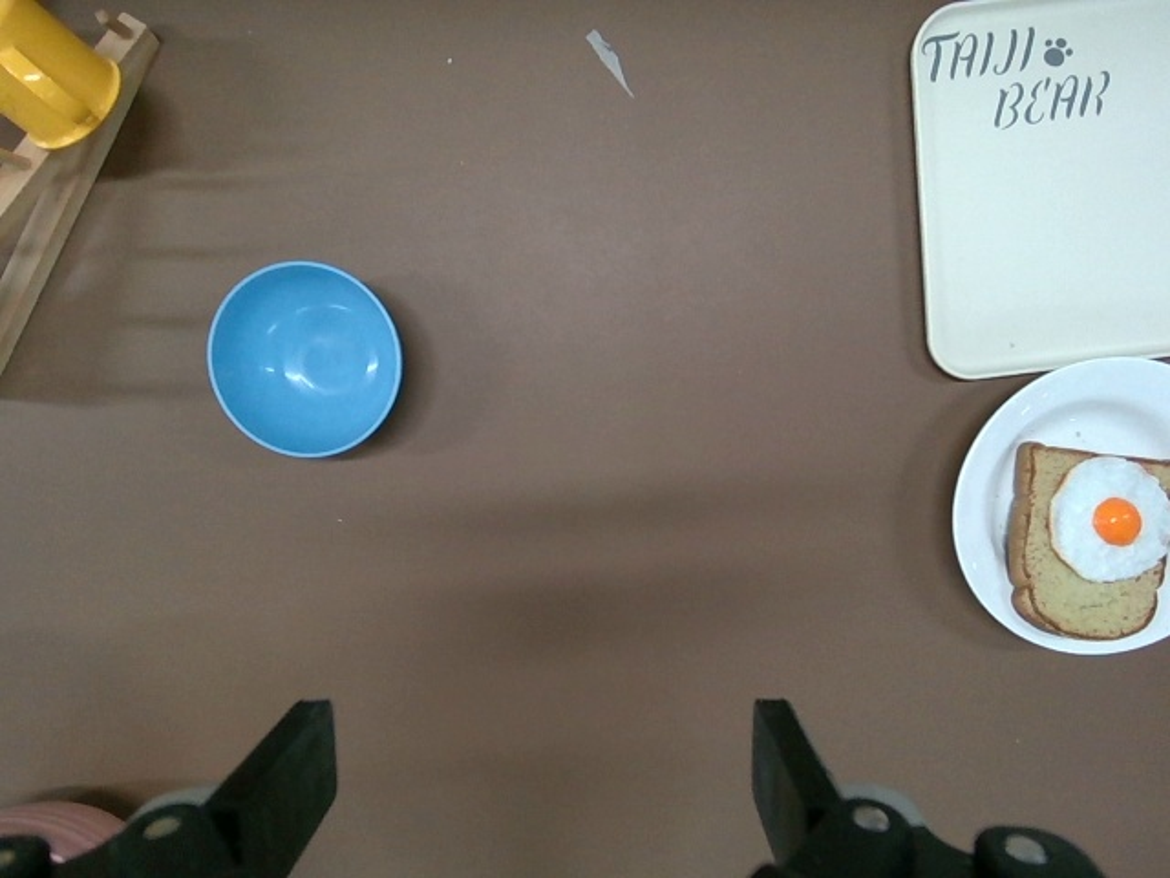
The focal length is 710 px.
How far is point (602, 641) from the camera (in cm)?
55.9
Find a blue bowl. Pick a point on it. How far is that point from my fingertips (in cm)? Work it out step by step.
Where the fingertips would meet: pixel (546, 715), depth ≈ 16.4 cm
Blue bowl: pixel (302, 342), depth ≈ 52.1 cm
Forward = object depth - fingertip depth = 52.1 - 16.4 = 35.7 cm
Right of the fingertips ≈ -20.2 cm
Down from the fingertips ≈ -13.9 cm
Distance = √(forward² + right² + down²) = √(35.7² + (-20.2)² + (-13.9)²) = 43.3 cm
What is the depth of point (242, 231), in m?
0.52
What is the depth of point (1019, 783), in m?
0.57
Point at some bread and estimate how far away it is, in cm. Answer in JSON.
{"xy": [1066, 604], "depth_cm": 51.4}
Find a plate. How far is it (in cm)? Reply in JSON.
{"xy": [1106, 406], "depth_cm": 51.6}
